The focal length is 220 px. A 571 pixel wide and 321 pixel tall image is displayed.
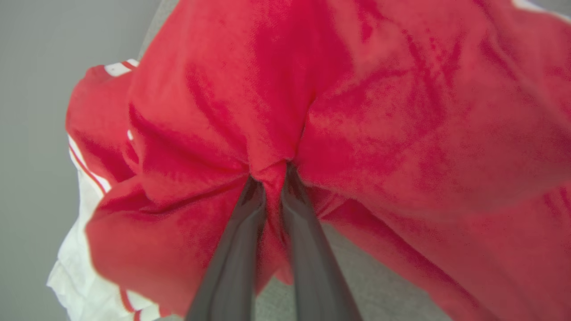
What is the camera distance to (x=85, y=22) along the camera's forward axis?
0.25 meters

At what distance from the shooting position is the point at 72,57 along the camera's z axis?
0.25 m

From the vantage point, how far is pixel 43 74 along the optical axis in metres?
0.24

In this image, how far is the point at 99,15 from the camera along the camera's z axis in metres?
0.26

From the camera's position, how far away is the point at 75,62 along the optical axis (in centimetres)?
25.7

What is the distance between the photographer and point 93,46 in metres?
0.26

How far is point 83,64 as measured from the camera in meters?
0.26

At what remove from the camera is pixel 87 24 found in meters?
0.25
